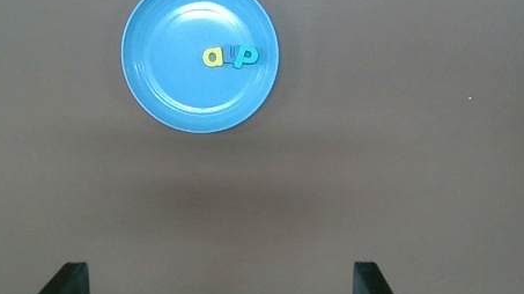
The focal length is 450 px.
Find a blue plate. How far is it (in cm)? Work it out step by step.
Pixel: (177, 74)
Edge pixels: (122, 54), (279, 54)
Apparent span = 279 - 122 = 157 px
Real span ~ 19.8 cm
Depth = focal length * real span / apparent span = 450 * 19.8 / 157 = 56.8 cm
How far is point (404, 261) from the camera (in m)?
0.64
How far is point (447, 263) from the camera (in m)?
0.64
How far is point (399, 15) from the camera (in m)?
0.58
